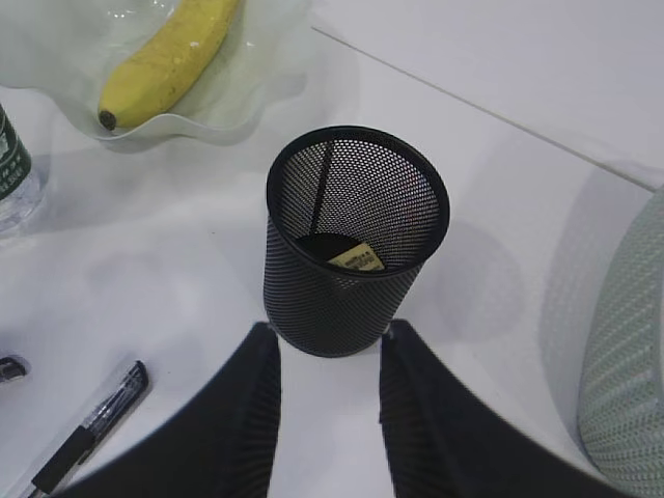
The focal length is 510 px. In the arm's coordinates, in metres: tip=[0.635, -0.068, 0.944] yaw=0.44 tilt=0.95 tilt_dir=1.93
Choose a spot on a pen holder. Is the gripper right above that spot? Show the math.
Pen holder: at (354, 243)
Going straight down, the gripper lands at: (291, 436)
Offset right in the image ≈ 0.037 m
Offset up in the image ≈ 0.113 m
Image right, in the arm's axes = (cos(yaw), sin(yaw)) = (cos(0.44), sin(0.44)) = (0.905, 0.426)
Image up, in the arm's axes = (-sin(yaw), cos(yaw)) = (-0.426, 0.905)
Move = offset right × image right + offset up × image up = 0.037 × (0.905, 0.426) + 0.113 × (-0.426, 0.905) = (-0.015, 0.118) m
Goal = tip + move = (0.635, -0.068) + (-0.015, 0.118) = (0.620, 0.050) m
Distance to move = √((-0.015)² + 0.118²) = 0.119 m
Lined up (within 0.02 m)? 0.119 ≥ 0.02, so no
